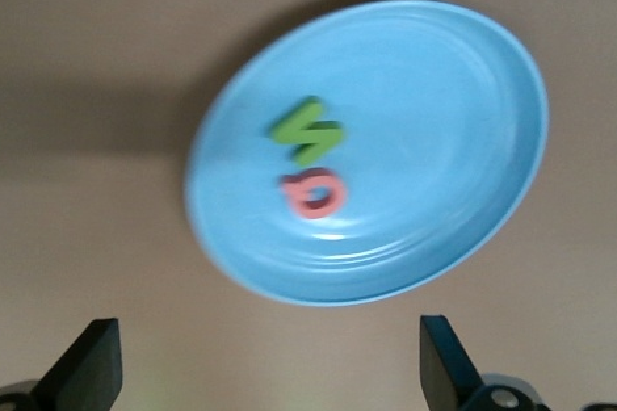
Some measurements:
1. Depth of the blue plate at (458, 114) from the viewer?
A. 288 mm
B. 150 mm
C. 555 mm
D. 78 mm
A.
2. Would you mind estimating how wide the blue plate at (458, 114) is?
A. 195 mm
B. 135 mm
A.
